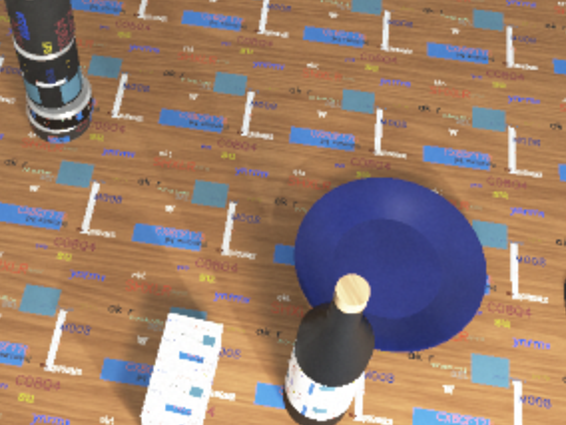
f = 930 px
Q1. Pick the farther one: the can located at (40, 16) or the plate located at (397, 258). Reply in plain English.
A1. That would be the plate.

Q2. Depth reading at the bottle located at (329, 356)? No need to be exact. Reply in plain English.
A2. The depth is 902 millimeters.

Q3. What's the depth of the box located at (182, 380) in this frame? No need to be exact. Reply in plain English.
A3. It's about 1019 millimeters away.

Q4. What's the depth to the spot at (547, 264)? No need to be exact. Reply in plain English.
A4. Roughly 1205 millimeters.

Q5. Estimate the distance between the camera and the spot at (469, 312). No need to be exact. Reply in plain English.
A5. About 1140 millimeters.

